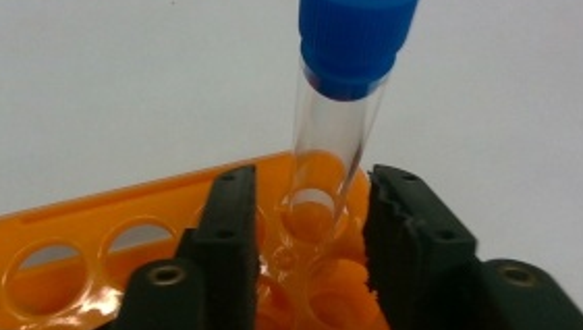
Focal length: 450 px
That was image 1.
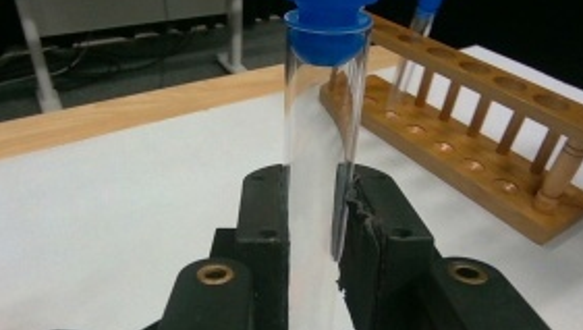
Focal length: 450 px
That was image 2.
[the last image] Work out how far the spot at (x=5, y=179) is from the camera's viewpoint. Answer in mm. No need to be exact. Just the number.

322

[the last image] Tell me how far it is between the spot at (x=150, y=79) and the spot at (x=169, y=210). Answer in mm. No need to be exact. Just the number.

1662

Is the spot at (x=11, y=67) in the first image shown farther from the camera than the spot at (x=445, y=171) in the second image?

no

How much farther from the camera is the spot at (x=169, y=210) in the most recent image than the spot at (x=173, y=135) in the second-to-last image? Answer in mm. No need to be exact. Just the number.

119

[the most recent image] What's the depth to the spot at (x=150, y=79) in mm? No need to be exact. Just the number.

1850

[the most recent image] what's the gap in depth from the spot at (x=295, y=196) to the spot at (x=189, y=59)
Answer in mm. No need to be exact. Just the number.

1958

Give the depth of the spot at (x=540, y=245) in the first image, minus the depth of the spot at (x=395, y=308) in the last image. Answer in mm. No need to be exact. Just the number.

91

